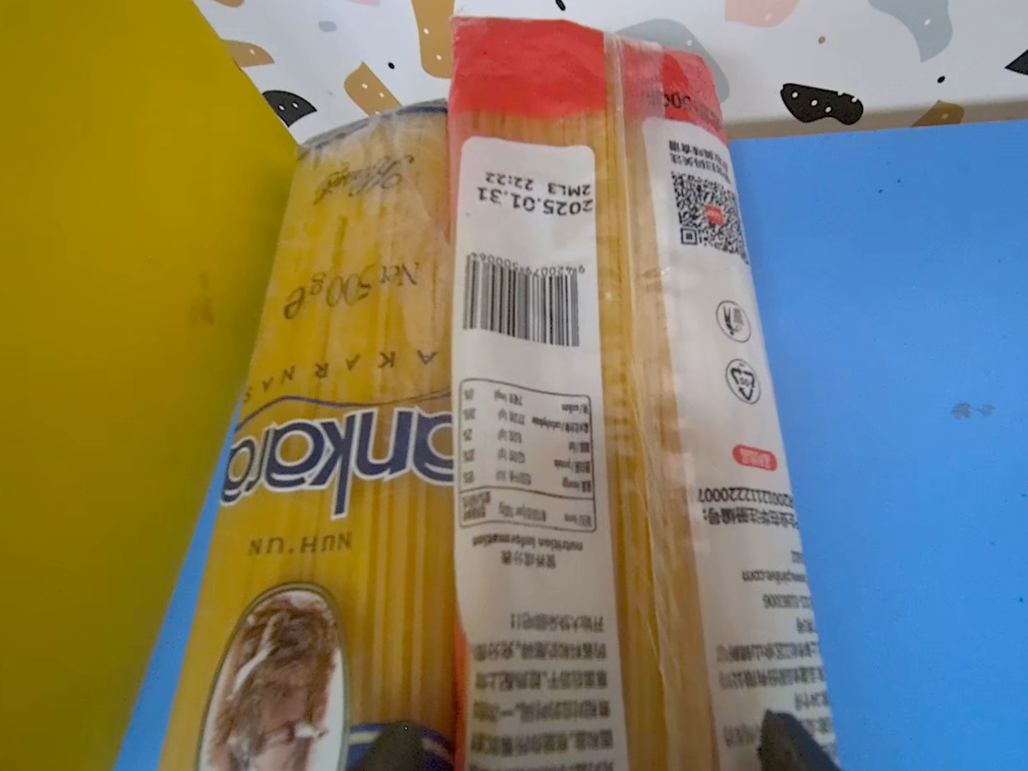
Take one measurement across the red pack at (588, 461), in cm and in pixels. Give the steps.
Real span ≈ 7.3 cm
Endpoints: (454, 461), (785, 461)
Apparent span = 785 − 454 = 331 px
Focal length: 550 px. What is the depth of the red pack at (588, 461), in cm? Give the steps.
Distance = focal length × real span ÷ apparent span = 550 × 7.3 ÷ 331 = 12.1 cm
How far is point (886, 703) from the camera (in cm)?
12.1
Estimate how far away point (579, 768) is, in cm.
9.2
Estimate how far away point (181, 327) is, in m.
0.162
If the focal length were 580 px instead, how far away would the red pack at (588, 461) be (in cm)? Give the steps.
Distance = focal length × real span ÷ apparent span = 580 × 7.3 ÷ 331 = 12.8 cm
